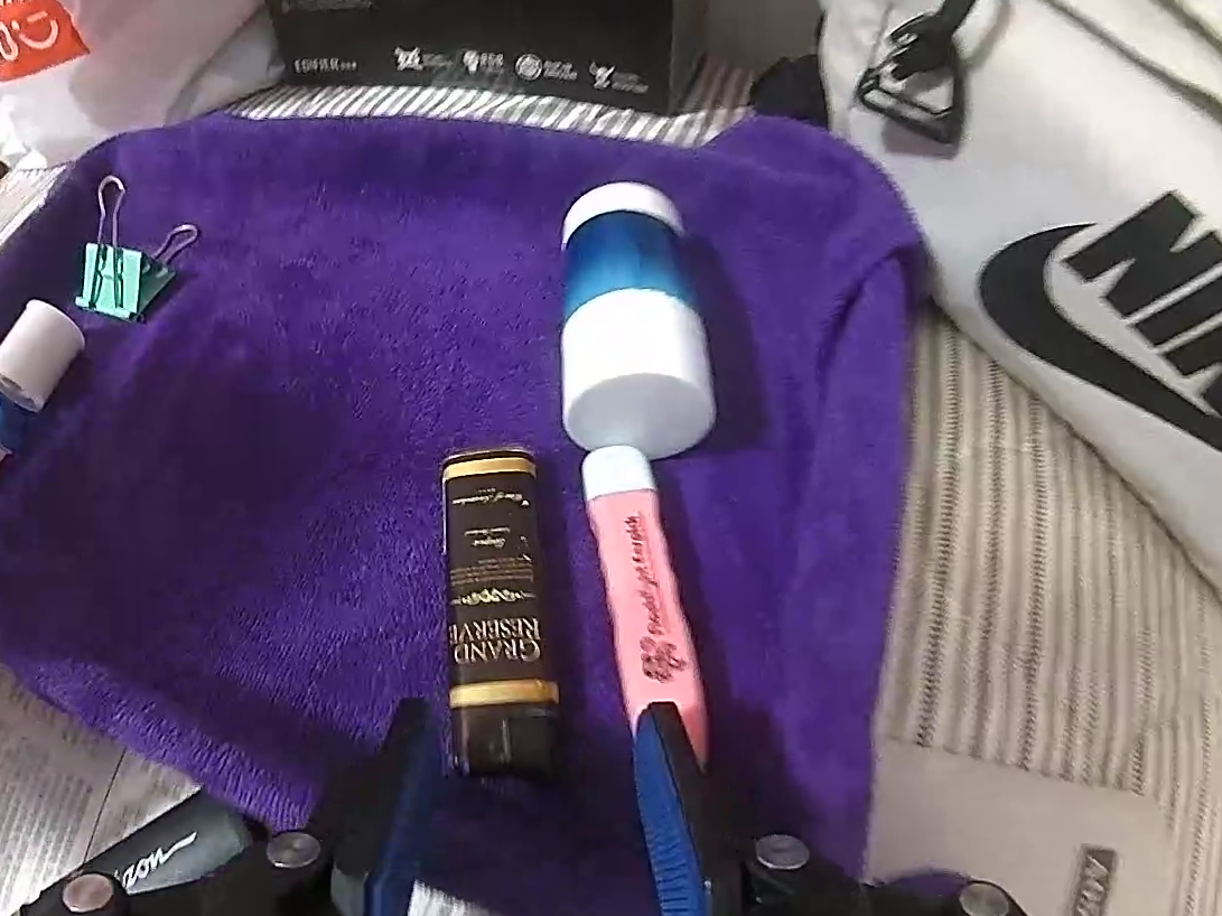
With the gripper opened to 1 centimetre, will the black Grand Reserve box fit between the fingers? Answer yes or no. no
width of the blue-and-white bottle? 3.4 centimetres
Determine the distance from the pink tube at [644, 586] to the black Grand Reserve box at [502, 614]. 3.1 centimetres
